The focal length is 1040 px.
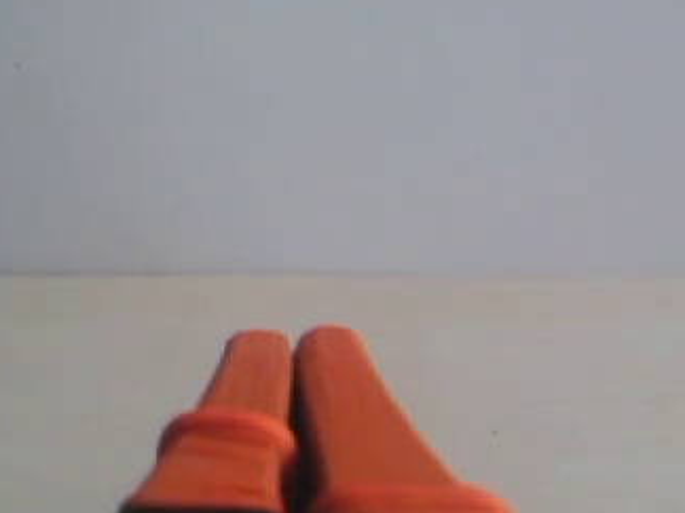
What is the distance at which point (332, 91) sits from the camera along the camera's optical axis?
2.073ft

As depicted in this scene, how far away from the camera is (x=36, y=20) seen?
603 millimetres

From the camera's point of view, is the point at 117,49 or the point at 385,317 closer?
the point at 117,49

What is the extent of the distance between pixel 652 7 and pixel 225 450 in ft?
1.837

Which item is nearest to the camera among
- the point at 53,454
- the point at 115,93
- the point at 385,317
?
the point at 53,454

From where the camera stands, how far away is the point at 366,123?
645 mm

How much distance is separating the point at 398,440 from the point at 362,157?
0.572m

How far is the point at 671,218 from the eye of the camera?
68.8 cm

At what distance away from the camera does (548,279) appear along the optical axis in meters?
0.715

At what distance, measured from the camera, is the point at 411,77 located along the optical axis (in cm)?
62.5

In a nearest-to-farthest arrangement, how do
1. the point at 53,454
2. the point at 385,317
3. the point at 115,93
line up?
the point at 53,454
the point at 115,93
the point at 385,317

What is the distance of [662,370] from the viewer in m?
0.644

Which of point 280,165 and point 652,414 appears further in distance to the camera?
point 280,165

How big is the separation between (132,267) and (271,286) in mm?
98

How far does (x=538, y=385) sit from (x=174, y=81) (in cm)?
28.2

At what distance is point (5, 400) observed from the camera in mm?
623

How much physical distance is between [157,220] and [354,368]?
60.1 cm

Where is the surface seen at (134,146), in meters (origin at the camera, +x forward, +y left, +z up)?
(0.659, 0.133, 0.070)

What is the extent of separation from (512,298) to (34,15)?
35.3 centimetres

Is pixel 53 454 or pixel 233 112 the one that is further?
pixel 233 112

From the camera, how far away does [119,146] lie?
0.659 meters

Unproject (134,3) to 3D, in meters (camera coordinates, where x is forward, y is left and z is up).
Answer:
(0.596, 0.123, 0.149)

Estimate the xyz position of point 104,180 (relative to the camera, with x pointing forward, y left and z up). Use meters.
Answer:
(0.675, 0.156, 0.049)
